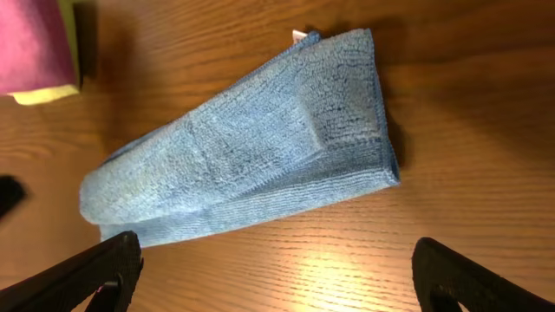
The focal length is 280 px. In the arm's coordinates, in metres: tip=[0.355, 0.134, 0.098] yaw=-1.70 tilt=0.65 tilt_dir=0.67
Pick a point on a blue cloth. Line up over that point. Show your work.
Blue cloth: at (280, 151)
Where the gripper would land: (353, 208)
Gap right in the image: about -0.044 m
Gap up in the image: about 0.039 m
Image right, in the arm's axes = (cos(yaw), sin(yaw)) = (cos(-1.70), sin(-1.70)) = (-0.129, -0.992)
Image up, in the arm's axes = (-sin(yaw), cos(yaw)) = (0.992, -0.129)
Move = gap right * image right + gap up * image up = -0.044 * (-0.129, -0.992) + 0.039 * (0.992, -0.129) = (0.044, 0.039) m
New position = tip + move = (0.355, 0.134) + (0.044, 0.039) = (0.399, 0.173) m
Length of the move = sqrt(0.044^2 + 0.039^2) = 0.059 m
Lined up before the move (within 0.02 m)? 0.059 >= 0.02, so no
